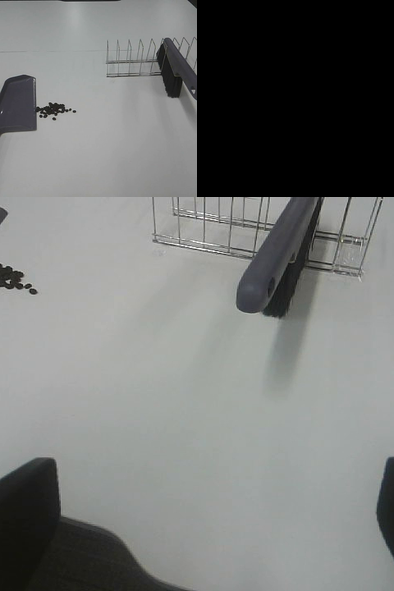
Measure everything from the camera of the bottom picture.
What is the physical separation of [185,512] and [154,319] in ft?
0.783

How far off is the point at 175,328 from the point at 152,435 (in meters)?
0.147

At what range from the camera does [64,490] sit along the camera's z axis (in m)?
0.367

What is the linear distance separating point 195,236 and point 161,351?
0.233 metres

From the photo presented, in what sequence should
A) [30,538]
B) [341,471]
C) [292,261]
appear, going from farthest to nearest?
1. [292,261]
2. [341,471]
3. [30,538]

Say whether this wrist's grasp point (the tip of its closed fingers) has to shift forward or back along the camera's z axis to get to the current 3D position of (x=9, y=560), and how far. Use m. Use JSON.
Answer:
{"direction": "back", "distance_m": 0.026}

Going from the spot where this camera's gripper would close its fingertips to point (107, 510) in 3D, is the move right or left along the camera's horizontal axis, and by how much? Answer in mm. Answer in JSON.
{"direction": "left", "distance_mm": 82}

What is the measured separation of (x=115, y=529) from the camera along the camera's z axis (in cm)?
34.7

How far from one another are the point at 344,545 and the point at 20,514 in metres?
0.301

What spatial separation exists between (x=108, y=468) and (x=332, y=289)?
0.362 meters

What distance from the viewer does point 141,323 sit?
49.1cm

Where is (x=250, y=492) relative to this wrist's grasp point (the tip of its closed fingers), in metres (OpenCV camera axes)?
(0.041, 0.059, 0.242)

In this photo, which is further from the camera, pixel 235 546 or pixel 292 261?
pixel 292 261

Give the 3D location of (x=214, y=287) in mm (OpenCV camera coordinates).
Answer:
(23, -140, 533)

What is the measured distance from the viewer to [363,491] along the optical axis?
14.24 inches

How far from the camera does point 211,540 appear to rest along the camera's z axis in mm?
340

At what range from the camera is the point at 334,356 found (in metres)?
0.458

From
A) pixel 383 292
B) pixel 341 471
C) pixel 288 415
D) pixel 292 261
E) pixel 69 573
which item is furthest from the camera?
pixel 383 292

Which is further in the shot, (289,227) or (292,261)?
(292,261)

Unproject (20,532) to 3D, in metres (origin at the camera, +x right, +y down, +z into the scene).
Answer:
(-0.041, 0.032, 0.100)

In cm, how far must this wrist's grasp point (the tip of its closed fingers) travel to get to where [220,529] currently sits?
23.9

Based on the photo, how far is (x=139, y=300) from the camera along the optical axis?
1.690ft

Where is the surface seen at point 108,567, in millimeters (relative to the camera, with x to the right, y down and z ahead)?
(-68, 134, 330)

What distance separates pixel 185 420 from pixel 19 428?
0.157 metres

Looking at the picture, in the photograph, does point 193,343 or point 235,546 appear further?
point 193,343

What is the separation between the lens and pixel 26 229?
1.978 feet

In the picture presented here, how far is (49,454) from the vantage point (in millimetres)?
388
